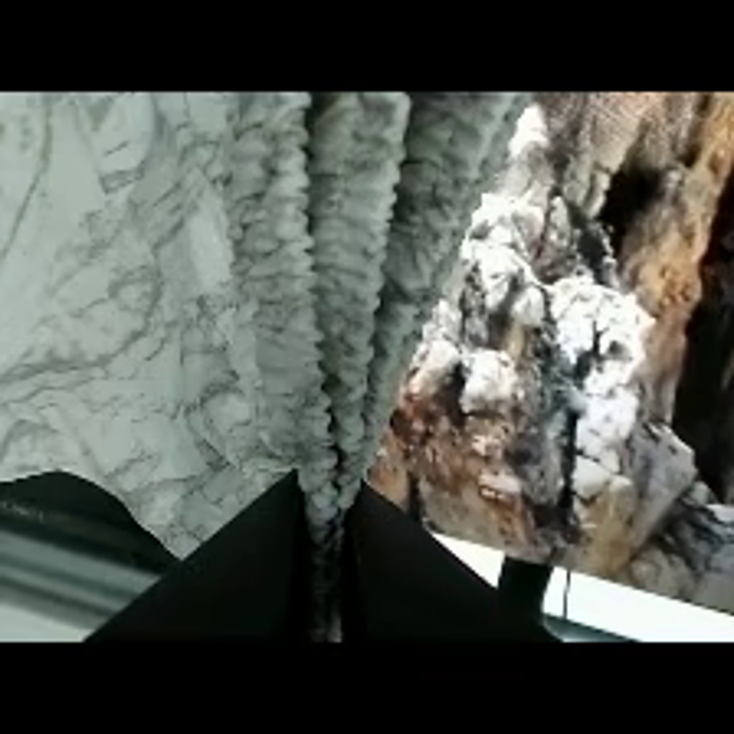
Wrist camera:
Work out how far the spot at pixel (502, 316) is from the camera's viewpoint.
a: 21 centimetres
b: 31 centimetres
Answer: b
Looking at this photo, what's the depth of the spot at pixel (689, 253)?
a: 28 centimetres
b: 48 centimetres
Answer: a
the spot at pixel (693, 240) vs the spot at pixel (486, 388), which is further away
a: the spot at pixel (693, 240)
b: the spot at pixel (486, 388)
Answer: b
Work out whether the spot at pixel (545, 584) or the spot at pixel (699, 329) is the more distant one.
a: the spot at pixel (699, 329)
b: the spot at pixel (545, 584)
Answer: b
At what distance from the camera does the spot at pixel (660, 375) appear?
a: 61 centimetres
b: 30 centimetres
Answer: b
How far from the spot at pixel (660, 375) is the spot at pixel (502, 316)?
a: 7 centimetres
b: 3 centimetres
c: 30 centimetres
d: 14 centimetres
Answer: a
